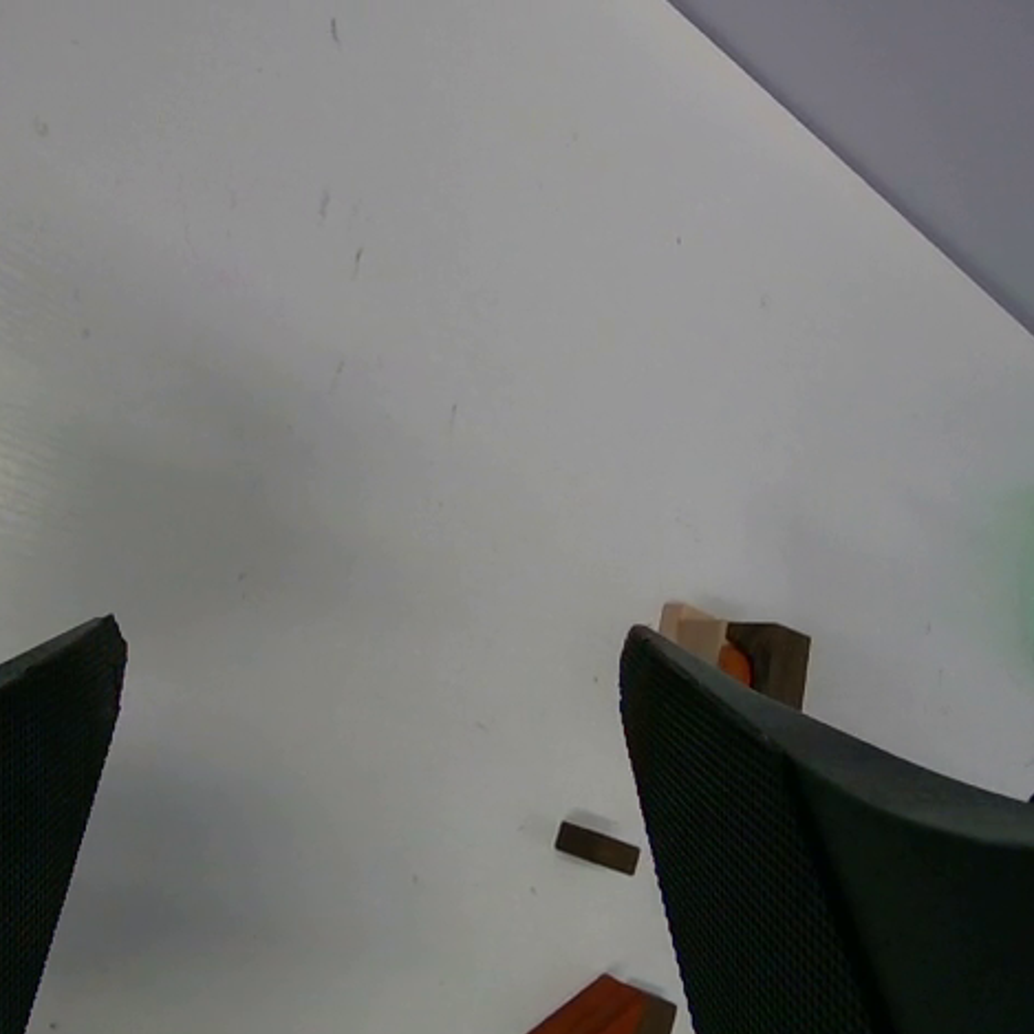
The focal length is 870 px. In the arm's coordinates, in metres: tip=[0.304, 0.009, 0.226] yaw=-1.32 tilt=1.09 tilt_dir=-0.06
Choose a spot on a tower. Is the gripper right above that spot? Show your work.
Tower: pixel (735, 649)
Where the gripper would land: (105, 638)
Error right in the picture ≈ 0.304 m
Error up in the picture ≈ -0.002 m
Picture right, in the arm's axes = (cos(yaw), sin(yaw)) = (cos(-1.32), sin(-1.32)) = (0.248, -0.969)
Picture up, in the arm's axes = (-sin(yaw), cos(yaw)) = (0.969, 0.248)
Move = error right × picture right + error up × picture up = 0.304 × (0.248, -0.969) + (-0.002) × (0.969, 0.248) = (0.073, -0.295) m
Target = tip + move = (0.304, 0.009) + (0.073, -0.295) = (0.377, -0.286) m
Distance to move = √(0.073² + (-0.295)²) = 0.304 m
Lined up (within 0.02 m)? 0.304 ≥ 0.02, so no
